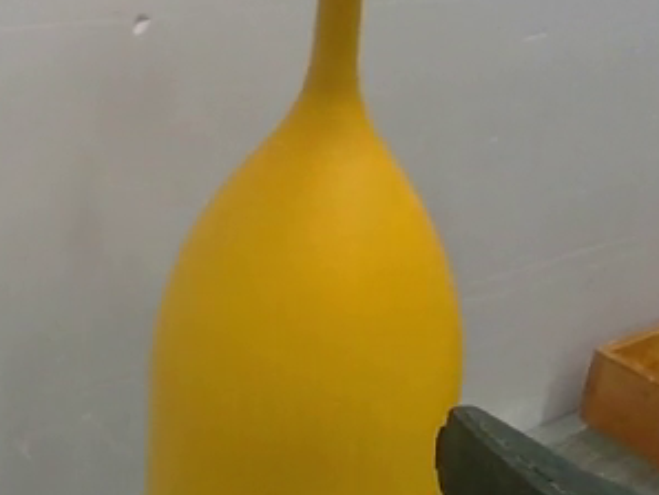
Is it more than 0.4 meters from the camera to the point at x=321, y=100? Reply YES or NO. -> NO.
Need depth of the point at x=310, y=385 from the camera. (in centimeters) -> Close to 17.5 centimeters.
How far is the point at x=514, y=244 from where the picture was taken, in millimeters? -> 453 millimeters or so.
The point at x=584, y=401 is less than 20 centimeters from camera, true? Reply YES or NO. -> NO.
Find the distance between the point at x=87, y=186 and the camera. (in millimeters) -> 296 millimeters.
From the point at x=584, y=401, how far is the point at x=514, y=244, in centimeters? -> 11.9 centimeters or so.
